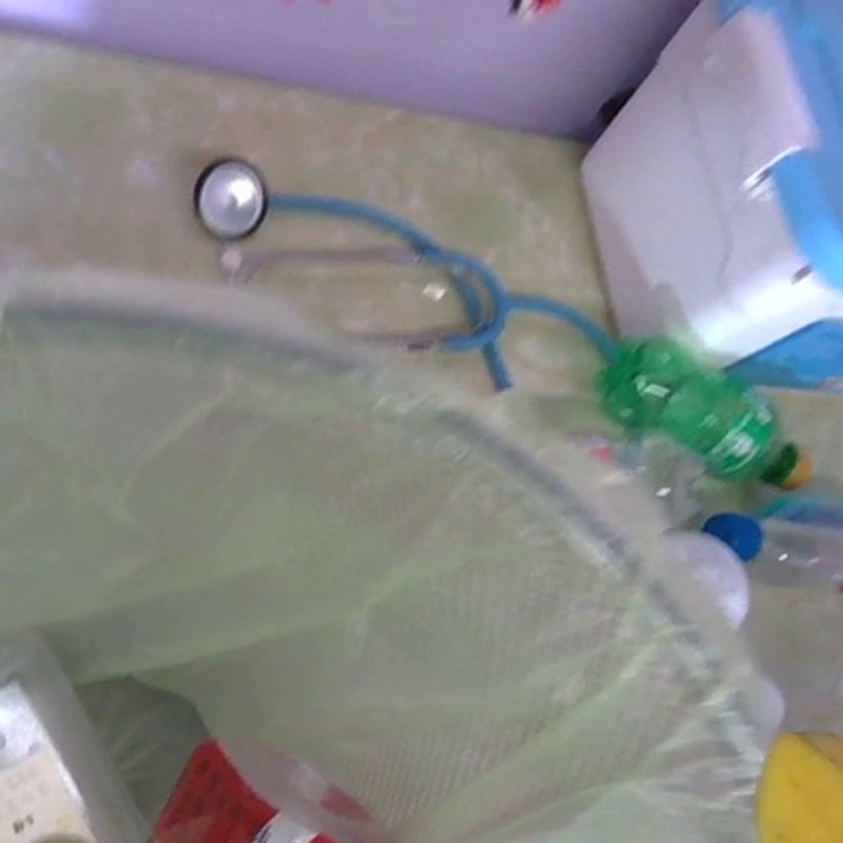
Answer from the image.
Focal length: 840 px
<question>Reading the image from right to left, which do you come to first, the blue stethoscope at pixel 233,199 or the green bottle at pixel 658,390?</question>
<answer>The green bottle.</answer>
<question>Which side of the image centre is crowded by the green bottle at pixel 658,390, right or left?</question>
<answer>Right.</answer>
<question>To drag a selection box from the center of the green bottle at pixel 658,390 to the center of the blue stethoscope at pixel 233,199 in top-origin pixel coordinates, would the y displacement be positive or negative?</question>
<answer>Negative.</answer>
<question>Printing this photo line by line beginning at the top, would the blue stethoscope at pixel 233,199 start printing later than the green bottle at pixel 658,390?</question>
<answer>No.</answer>
